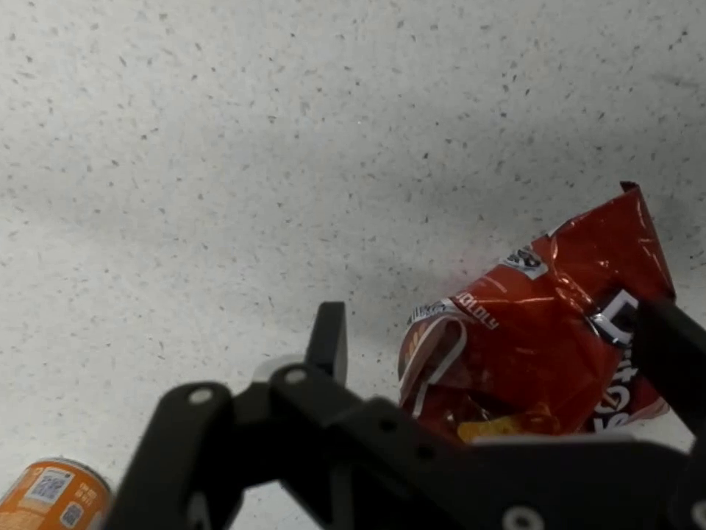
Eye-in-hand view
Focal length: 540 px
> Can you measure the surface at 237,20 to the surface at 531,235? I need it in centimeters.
14.3
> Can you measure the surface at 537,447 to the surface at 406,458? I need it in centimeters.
2.7
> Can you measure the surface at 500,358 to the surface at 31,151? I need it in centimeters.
21.7
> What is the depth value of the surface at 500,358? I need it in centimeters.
19.5
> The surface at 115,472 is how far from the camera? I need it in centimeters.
33.9
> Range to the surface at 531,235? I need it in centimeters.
22.5
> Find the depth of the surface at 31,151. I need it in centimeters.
24.5
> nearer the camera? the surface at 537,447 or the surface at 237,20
surface at 537,447
